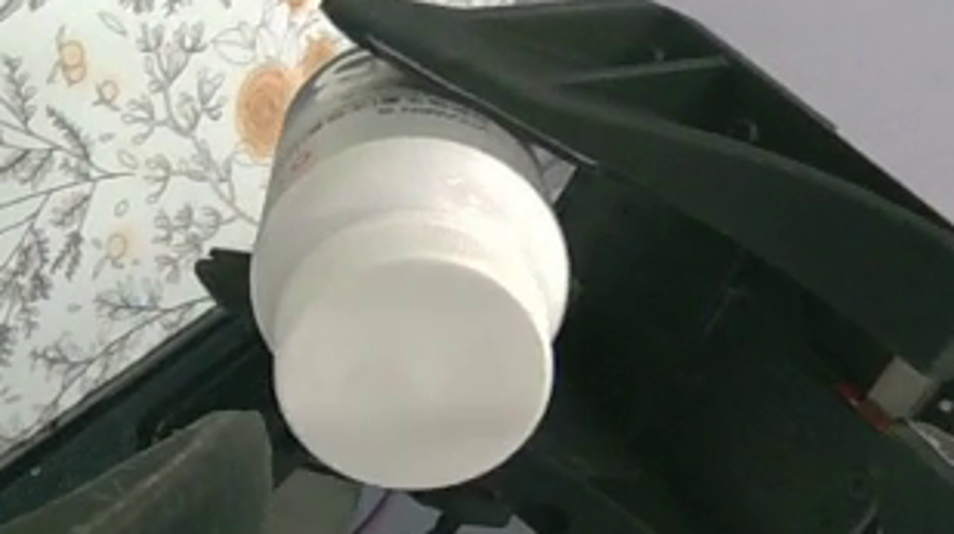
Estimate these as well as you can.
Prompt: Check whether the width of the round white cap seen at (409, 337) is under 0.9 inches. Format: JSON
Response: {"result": false}

